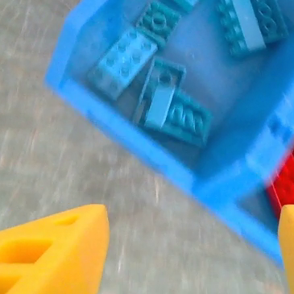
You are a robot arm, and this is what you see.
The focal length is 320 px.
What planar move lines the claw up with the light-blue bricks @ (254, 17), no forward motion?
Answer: right by 0.058 m and up by 0.012 m
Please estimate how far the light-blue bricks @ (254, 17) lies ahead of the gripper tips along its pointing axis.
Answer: 0.246 m
